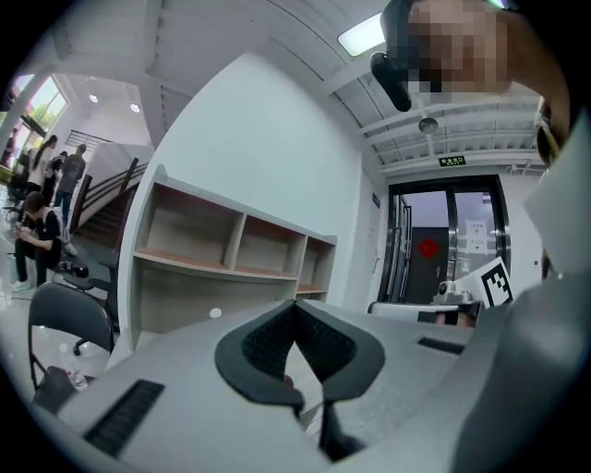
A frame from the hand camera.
1. Which is farther away in this picture, the point at (220, 143) or the point at (283, 212)?
point at (283, 212)
2. Which is farther away in this picture, the point at (270, 198) or the point at (343, 230)?
point at (343, 230)
3. Which is farther away in this picture, the point at (207, 184) or the point at (314, 212)?
point at (314, 212)
4. Along the viewing direction, how far away is the point at (216, 229)? (Unit: centimetres) Digits only.
52.2
